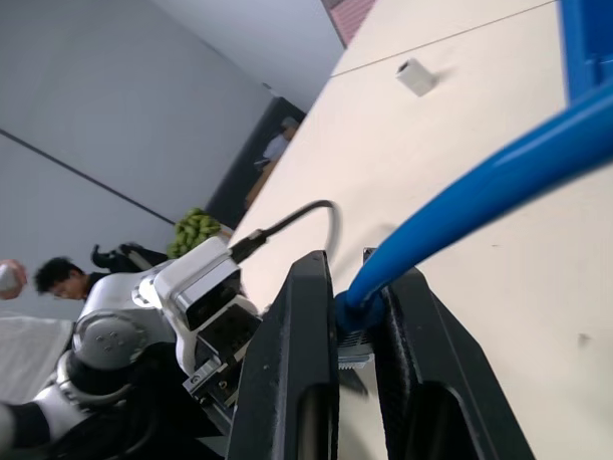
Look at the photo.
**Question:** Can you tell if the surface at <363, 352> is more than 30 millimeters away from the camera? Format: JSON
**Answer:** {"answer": true}

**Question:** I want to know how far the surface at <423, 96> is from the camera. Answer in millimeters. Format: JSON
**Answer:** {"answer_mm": 388}

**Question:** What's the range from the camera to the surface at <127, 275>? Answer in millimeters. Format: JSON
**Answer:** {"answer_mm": 311}

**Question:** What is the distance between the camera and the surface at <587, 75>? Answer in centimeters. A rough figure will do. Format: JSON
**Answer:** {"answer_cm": 19}

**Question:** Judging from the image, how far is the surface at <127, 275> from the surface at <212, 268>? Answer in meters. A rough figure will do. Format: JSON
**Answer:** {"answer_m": 0.13}

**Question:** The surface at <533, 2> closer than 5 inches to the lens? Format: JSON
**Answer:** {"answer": false}

